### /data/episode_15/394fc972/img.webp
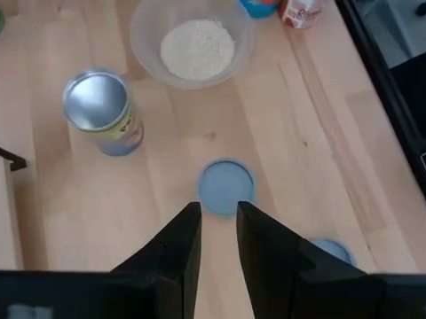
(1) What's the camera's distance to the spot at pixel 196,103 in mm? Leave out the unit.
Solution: 390
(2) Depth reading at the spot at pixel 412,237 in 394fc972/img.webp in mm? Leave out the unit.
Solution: 365
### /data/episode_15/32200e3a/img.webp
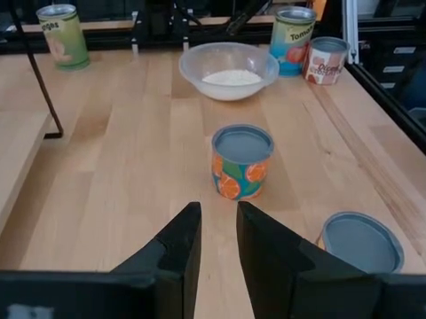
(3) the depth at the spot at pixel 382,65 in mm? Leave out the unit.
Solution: 688
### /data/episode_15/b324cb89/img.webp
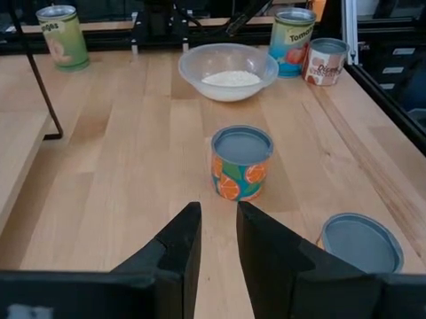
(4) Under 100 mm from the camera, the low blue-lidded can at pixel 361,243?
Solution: No
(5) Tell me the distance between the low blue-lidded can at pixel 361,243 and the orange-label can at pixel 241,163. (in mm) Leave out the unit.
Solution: 127
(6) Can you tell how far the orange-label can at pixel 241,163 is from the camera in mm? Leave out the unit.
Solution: 284
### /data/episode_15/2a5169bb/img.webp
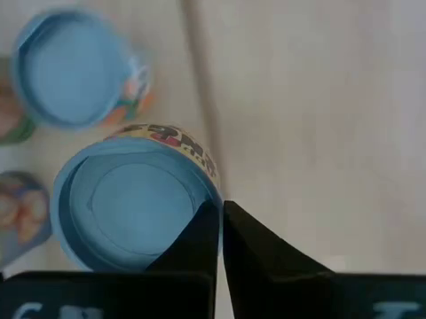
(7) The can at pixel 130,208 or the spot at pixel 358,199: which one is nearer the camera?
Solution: can at pixel 130,208
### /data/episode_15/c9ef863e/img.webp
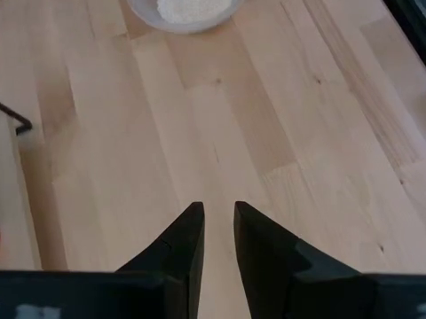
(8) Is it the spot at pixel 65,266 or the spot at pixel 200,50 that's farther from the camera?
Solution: spot at pixel 200,50
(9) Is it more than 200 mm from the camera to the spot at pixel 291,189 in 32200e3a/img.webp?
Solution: Yes
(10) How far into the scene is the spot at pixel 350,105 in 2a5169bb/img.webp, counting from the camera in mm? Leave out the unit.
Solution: 238
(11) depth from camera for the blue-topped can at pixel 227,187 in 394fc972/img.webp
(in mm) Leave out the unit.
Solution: 311
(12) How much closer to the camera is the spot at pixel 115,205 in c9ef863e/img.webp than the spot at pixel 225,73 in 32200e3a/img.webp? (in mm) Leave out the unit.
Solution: 189
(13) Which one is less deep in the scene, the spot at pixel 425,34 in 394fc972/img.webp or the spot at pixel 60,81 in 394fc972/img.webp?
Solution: spot at pixel 60,81 in 394fc972/img.webp
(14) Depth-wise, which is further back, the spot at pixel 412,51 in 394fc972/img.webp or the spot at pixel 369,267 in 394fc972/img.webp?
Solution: spot at pixel 412,51 in 394fc972/img.webp
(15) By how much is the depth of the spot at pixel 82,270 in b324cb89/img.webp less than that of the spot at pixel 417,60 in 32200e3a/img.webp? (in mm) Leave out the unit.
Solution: 437
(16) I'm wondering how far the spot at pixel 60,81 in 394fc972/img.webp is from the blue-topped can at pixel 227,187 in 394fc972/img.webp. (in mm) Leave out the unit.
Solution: 276
